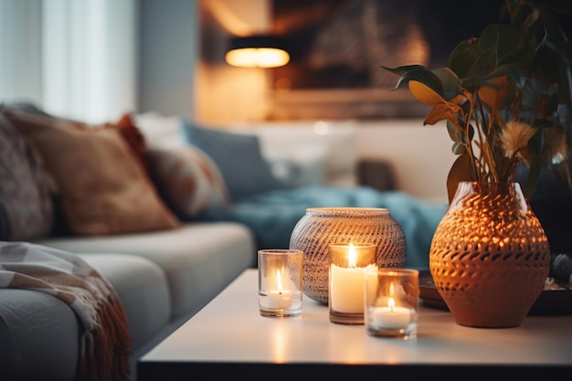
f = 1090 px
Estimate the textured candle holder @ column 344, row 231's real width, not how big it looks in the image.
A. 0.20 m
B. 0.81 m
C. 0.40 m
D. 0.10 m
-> A
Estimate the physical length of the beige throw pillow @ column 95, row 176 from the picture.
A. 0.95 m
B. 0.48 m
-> B
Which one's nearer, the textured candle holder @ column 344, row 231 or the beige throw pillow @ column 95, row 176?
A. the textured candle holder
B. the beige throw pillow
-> A
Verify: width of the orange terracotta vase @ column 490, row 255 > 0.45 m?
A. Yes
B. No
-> B
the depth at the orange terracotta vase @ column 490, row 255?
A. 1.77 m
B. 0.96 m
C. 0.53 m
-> A
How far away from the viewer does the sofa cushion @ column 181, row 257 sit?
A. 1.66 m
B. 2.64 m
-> B
